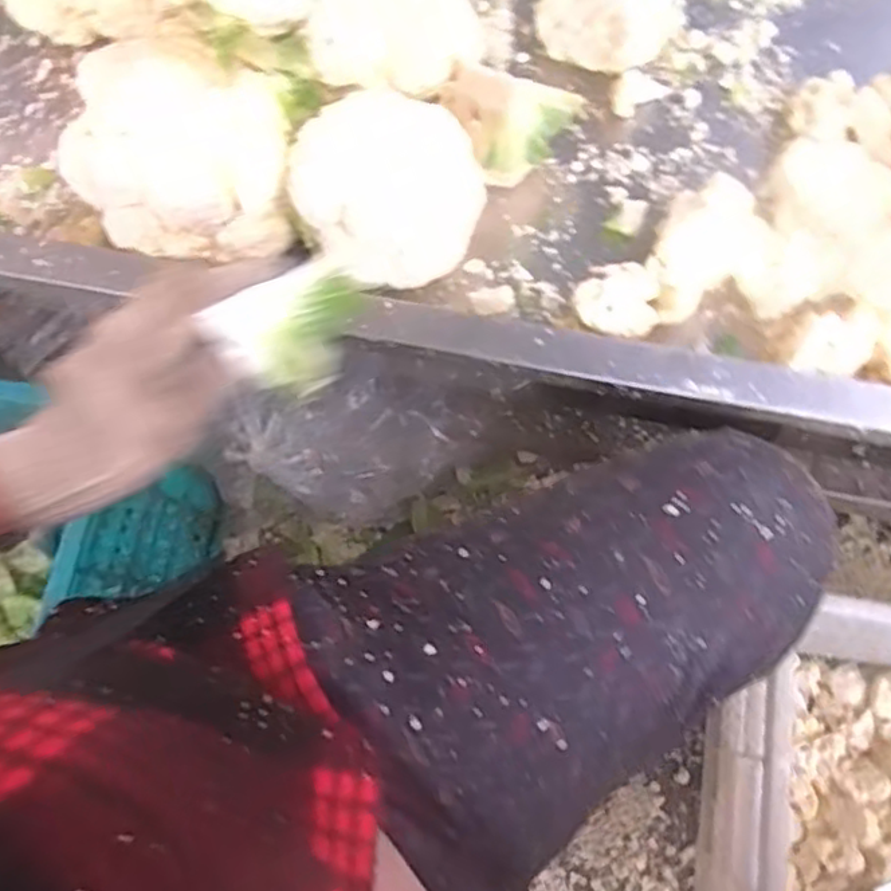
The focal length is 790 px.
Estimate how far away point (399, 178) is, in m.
0.501
